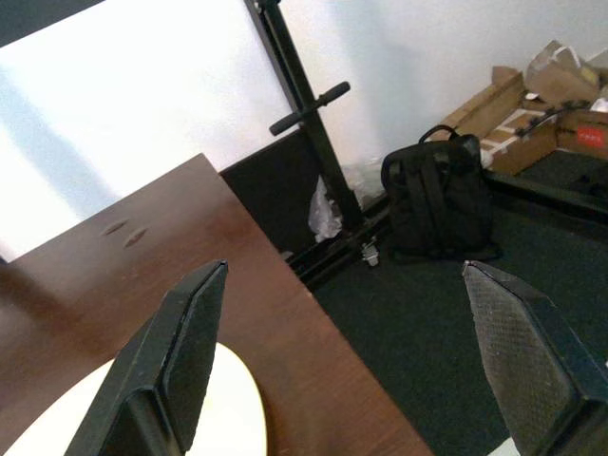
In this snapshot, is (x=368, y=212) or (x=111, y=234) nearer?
(x=111, y=234)

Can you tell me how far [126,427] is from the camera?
63 mm

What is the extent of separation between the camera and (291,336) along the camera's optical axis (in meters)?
0.238

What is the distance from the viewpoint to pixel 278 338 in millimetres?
240

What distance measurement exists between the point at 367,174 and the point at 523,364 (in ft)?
3.881

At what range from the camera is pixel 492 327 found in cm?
9.7

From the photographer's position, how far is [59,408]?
0.254m

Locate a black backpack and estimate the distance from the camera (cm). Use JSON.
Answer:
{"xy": [439, 198], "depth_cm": 100.0}

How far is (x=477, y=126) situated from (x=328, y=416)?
1.245 metres

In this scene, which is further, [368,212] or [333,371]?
[368,212]

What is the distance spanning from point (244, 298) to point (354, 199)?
2.791 ft

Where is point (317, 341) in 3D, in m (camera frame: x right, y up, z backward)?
(0.008, -0.071, -0.228)

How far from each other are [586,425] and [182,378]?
0.240 feet

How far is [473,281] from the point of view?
10.6 cm

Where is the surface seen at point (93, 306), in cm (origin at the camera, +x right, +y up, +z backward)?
(-20.9, -8.4, -37.7)

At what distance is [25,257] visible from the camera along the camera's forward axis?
0.593 metres

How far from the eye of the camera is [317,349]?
22.2 centimetres

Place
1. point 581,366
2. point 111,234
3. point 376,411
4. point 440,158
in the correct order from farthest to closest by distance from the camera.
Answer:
point 440,158 → point 111,234 → point 376,411 → point 581,366
